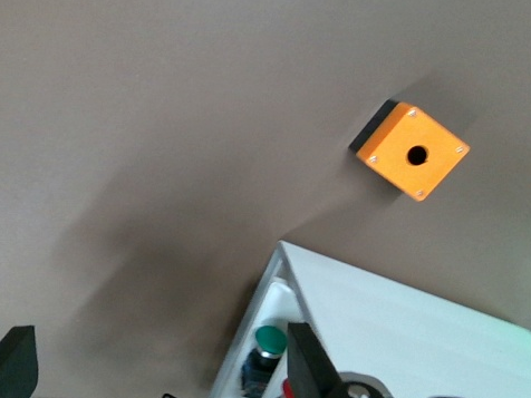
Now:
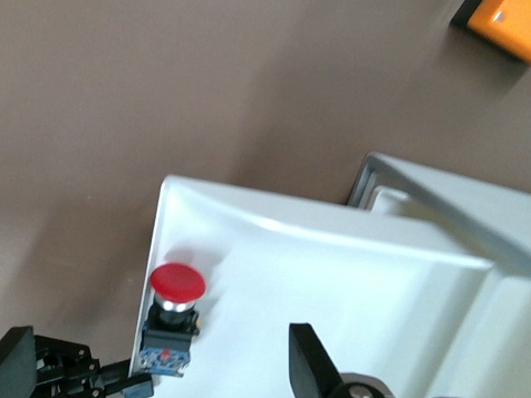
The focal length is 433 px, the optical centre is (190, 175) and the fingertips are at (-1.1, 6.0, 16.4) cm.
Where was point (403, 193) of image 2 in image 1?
[290, 289]
